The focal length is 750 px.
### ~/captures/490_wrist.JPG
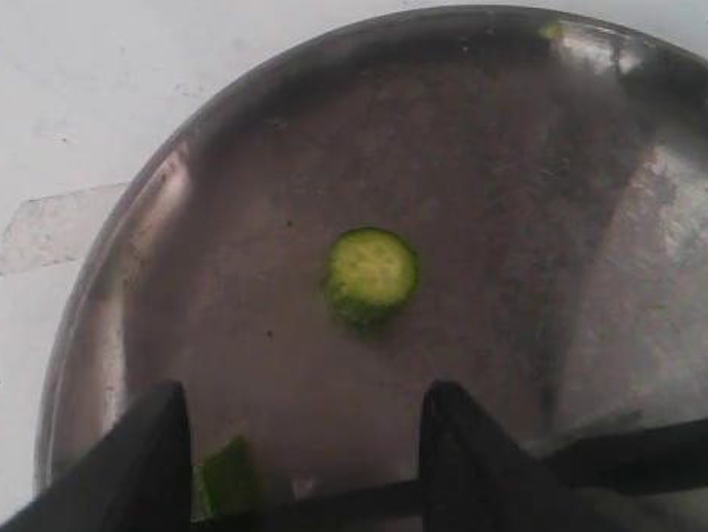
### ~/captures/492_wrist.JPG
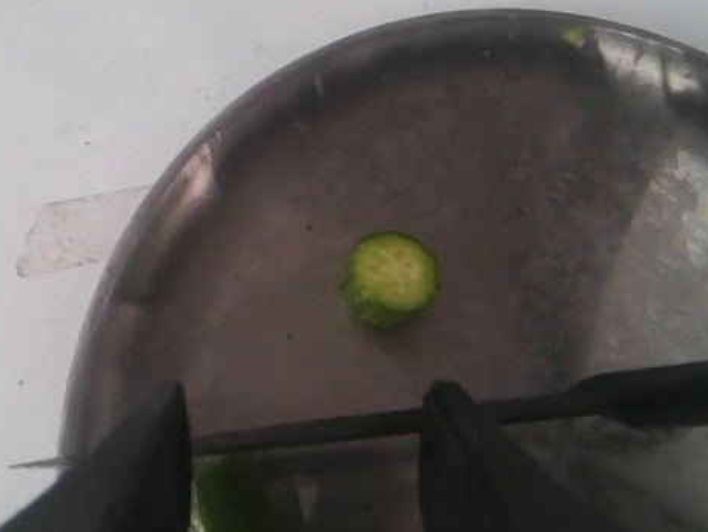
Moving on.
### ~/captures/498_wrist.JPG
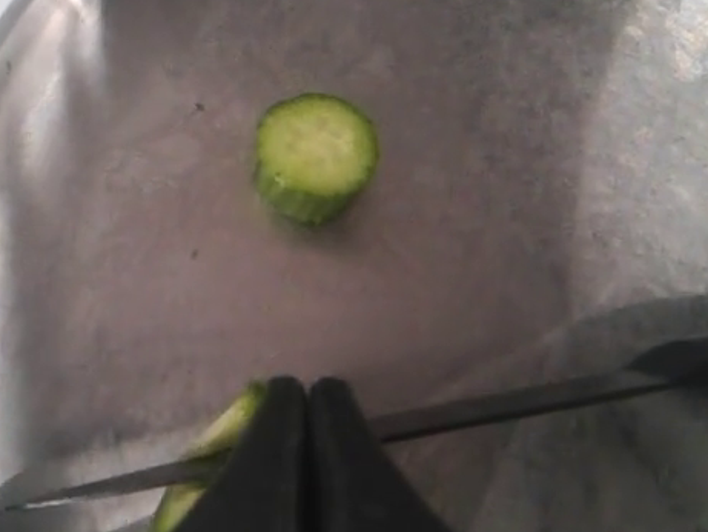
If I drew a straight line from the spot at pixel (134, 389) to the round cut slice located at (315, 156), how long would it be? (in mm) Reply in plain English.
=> Roughly 56 millimeters in a straight line.
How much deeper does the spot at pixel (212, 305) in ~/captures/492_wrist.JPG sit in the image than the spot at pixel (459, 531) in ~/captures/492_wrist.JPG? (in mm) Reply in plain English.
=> It's 104 millimeters farther away.
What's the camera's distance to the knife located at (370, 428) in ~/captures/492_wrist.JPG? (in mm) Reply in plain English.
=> It's 199 millimeters away.
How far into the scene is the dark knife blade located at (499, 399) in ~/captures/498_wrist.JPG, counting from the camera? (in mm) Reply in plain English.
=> The depth is 155 millimeters.
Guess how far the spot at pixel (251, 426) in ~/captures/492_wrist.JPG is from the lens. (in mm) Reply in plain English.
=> About 193 millimeters from the camera.
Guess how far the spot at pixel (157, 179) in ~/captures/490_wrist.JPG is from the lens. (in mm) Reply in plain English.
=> 202 millimeters or so.
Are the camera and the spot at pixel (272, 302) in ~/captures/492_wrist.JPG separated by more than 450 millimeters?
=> Nope
